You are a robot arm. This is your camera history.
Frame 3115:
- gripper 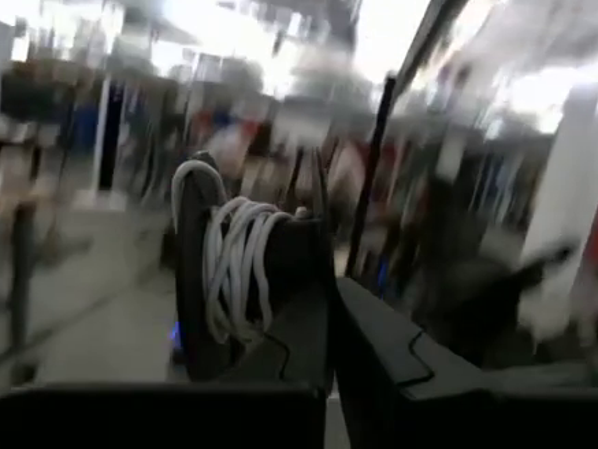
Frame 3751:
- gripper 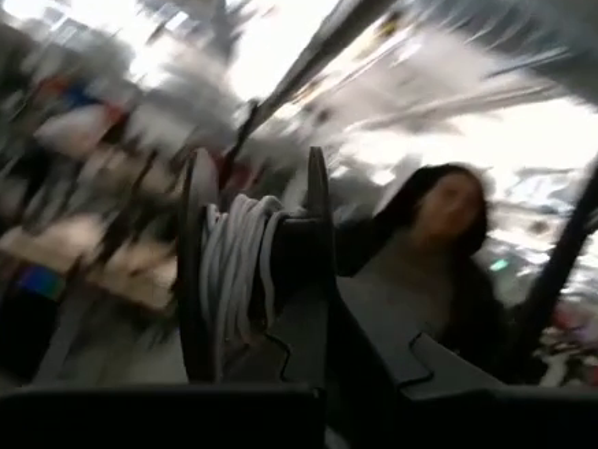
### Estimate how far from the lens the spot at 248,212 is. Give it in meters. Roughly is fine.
~0.11 meters.

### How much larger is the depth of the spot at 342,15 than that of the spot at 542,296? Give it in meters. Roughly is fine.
~1.66 meters.

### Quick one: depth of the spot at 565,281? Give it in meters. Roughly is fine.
~0.66 meters.

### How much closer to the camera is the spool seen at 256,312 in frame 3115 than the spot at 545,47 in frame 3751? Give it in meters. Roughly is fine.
2.45 meters.

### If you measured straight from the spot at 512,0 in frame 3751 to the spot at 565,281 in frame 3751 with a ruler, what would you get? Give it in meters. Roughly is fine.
~2.31 meters.

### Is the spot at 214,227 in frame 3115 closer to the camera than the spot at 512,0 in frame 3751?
Yes.

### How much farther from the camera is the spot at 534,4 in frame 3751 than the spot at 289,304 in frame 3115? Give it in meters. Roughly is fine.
2.35 meters.

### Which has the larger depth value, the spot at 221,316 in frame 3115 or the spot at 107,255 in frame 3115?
The spot at 107,255 in frame 3115.

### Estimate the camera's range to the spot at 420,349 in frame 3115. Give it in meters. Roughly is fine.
~0.07 meters.

